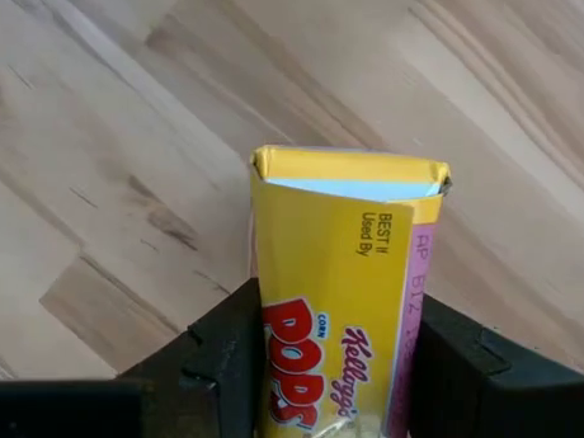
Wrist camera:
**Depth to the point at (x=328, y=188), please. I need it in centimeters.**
7.2 cm.

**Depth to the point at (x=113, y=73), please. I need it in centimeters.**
20.7 cm.

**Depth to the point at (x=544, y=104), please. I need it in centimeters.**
19.7 cm.

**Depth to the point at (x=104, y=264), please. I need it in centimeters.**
21.6 cm.

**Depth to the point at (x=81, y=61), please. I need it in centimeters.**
20.8 cm.

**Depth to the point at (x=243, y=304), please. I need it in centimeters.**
8.7 cm.

